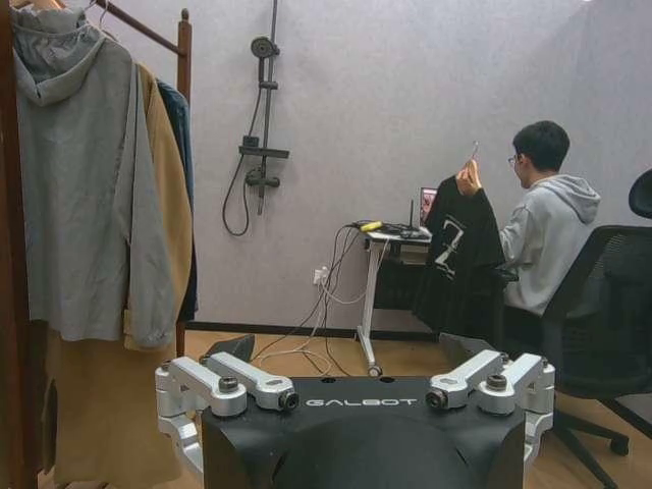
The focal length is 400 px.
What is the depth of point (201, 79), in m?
2.237
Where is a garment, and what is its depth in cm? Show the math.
Position in the image: (544, 236)
Endpoints: (505, 299), (577, 178)
Size in the image = sqrt((577 - 505)^2 + (299 - 178)^2) = 141 px
Physical size: about 53.2 cm
Distance = focal length * physical size / size in the image = 400 * 53.2 / 141 = 150.9 cm
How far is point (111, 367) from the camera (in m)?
0.975
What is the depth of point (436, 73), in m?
2.359
